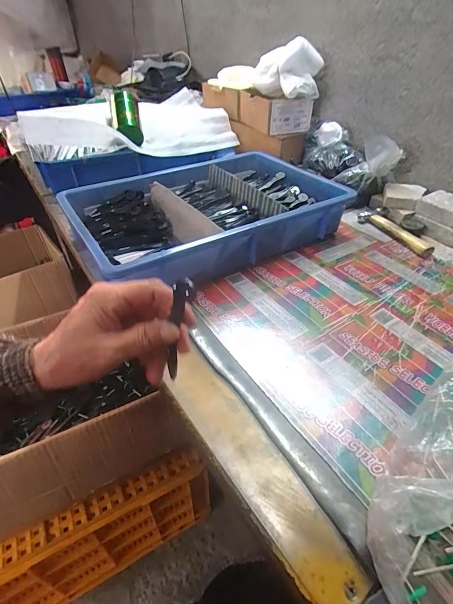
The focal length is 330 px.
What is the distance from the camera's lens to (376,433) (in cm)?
31.8

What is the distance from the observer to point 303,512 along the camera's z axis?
26.3 centimetres

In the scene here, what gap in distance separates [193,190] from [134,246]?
0.185 m

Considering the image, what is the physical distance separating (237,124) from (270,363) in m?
0.732

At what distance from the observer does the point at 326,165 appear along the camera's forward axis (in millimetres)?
713

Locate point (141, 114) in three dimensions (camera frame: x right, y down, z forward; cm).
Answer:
(-22.0, -48.5, 86.7)

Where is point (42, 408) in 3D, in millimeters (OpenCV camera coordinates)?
(-326, 188, 593)

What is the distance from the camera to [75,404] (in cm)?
61.0

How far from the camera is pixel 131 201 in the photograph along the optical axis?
60.7cm

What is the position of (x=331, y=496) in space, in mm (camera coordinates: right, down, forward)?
(85, 158, 272)

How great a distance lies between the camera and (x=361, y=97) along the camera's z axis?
705mm

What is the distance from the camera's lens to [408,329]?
42.5cm

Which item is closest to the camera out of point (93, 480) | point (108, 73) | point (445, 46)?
point (93, 480)

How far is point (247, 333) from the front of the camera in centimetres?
41.9

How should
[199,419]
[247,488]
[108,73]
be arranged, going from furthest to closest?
[108,73] → [199,419] → [247,488]

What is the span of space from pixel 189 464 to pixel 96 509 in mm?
185

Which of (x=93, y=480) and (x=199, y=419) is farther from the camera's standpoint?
(x=93, y=480)

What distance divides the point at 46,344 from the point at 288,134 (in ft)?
2.354

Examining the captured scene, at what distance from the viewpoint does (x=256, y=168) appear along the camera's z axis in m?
0.730

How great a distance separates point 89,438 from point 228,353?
268 mm

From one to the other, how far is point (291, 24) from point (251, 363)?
2.623 ft

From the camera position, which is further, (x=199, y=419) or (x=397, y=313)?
(x=397, y=313)

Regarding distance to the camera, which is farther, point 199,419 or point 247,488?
point 199,419
